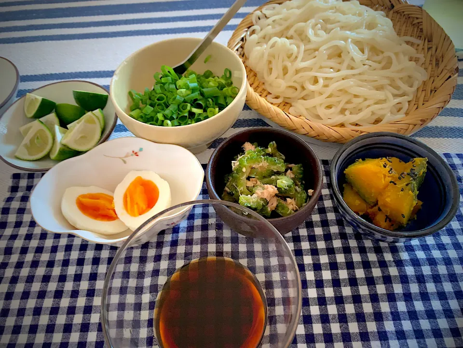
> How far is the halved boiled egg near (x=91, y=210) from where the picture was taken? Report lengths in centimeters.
Around 32.7 cm
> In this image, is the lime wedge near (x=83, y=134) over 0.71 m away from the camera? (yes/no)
No
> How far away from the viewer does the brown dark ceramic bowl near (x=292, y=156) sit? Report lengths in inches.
Around 13.1 in
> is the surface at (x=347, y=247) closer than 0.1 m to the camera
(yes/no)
No
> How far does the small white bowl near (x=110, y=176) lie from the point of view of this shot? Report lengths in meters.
Around 0.346 m
